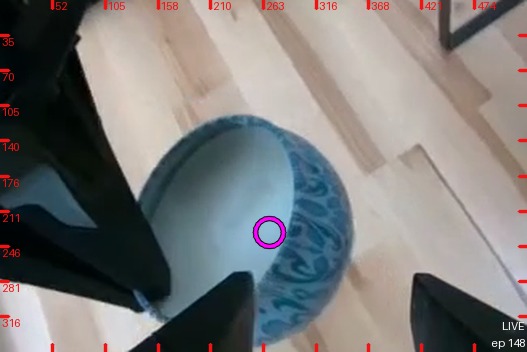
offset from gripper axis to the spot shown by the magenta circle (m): 0.015 left, then 0.004 up
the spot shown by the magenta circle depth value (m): 0.132
